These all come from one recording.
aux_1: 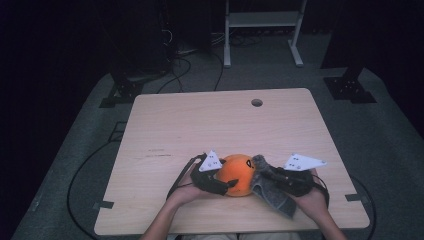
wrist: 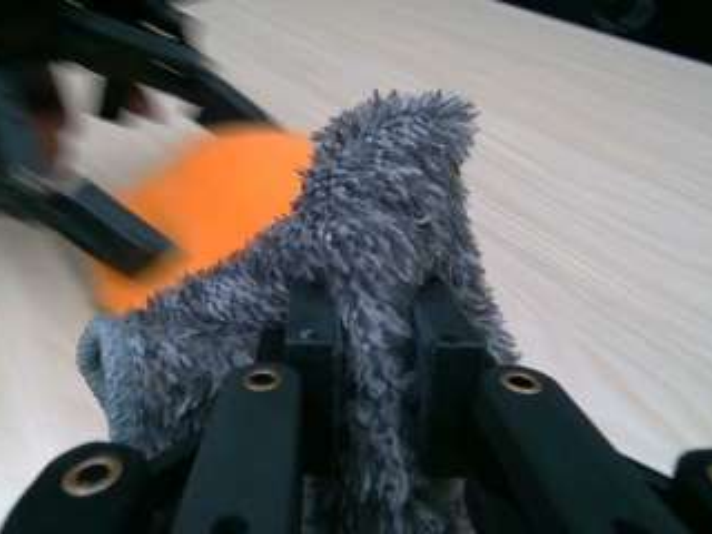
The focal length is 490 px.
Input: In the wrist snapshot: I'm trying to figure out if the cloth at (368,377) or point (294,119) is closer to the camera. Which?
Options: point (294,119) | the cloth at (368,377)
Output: the cloth at (368,377)
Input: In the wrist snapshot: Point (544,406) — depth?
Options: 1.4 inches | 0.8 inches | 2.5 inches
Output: 2.5 inches
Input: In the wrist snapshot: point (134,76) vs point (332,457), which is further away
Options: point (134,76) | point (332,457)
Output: point (134,76)
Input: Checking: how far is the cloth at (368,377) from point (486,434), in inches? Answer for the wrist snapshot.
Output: 0.8 inches
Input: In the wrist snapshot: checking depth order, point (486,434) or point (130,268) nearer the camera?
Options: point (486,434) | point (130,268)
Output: point (486,434)
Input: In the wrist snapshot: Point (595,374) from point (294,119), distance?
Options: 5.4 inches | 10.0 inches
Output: 10.0 inches
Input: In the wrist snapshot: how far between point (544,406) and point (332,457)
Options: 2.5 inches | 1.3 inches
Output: 1.3 inches
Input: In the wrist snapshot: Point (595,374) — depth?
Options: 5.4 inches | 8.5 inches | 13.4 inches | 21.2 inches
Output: 8.5 inches
